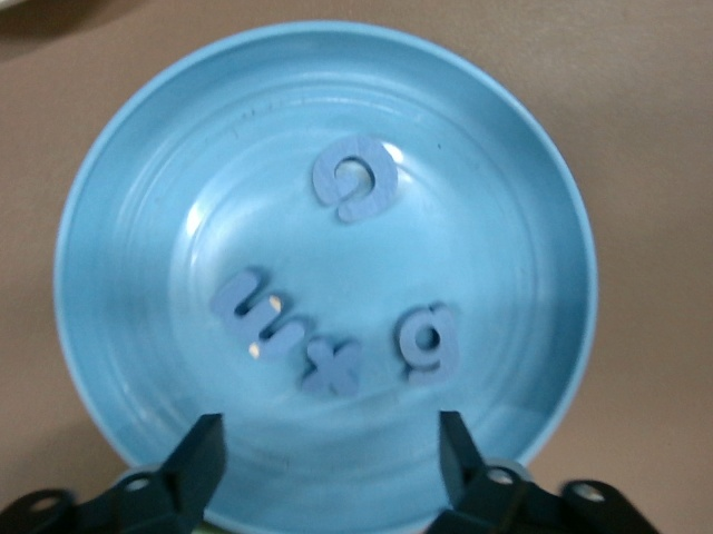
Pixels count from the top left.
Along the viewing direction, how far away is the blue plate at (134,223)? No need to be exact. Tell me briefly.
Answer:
Approximately 17 centimetres.
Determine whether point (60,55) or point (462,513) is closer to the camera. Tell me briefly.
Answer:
Point (462,513), I think.
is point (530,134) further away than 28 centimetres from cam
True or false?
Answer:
false
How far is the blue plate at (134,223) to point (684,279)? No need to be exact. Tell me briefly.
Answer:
It comes to 23 centimetres.
